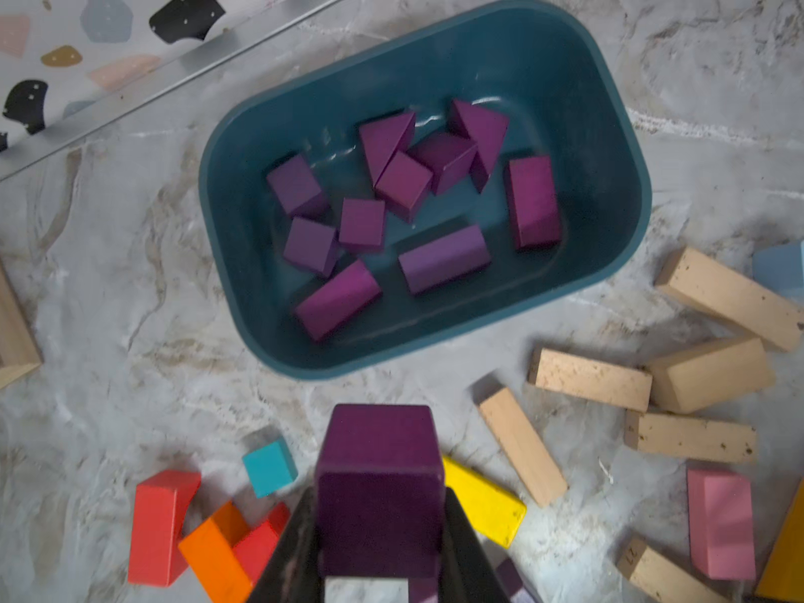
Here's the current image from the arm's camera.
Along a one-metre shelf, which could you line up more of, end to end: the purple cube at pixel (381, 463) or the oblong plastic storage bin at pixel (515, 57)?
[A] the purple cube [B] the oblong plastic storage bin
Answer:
A
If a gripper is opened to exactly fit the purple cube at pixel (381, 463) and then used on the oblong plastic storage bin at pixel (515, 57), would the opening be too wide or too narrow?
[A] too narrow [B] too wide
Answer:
A
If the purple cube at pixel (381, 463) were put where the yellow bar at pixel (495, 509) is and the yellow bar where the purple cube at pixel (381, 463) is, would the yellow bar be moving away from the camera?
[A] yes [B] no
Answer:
B
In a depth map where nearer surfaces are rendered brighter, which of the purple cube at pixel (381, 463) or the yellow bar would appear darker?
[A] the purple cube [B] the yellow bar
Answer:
B
